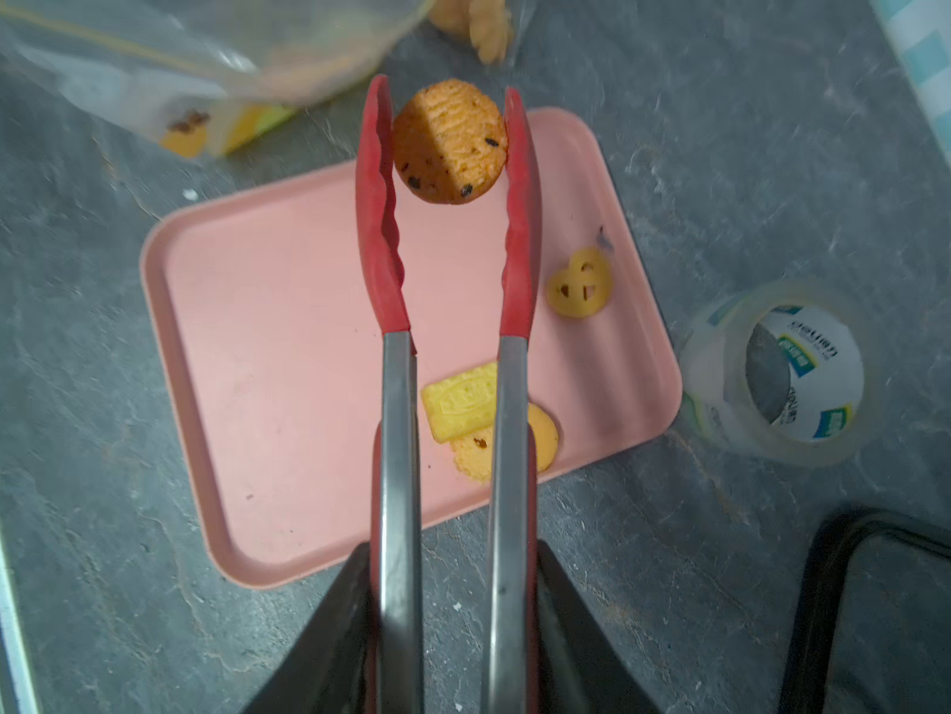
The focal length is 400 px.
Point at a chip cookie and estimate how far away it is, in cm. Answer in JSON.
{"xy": [448, 132], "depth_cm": 13.6}
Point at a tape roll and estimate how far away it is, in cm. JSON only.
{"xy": [816, 325], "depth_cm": 25.3}
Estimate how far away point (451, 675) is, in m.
0.243
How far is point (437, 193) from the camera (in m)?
0.140
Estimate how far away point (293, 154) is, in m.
0.274
